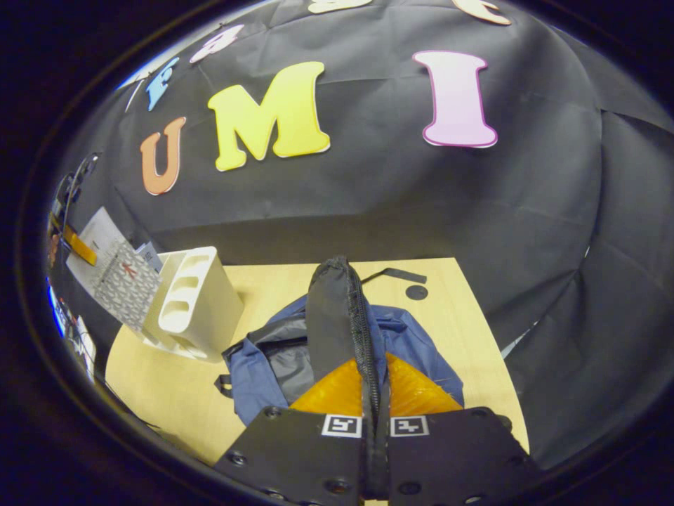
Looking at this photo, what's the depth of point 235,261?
I'd say 79.9 centimeters.

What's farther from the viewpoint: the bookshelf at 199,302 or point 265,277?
It would be point 265,277.

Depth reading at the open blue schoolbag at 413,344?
The depth is 36.2 centimeters.

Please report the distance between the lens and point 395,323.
I'd say 41.8 centimeters.

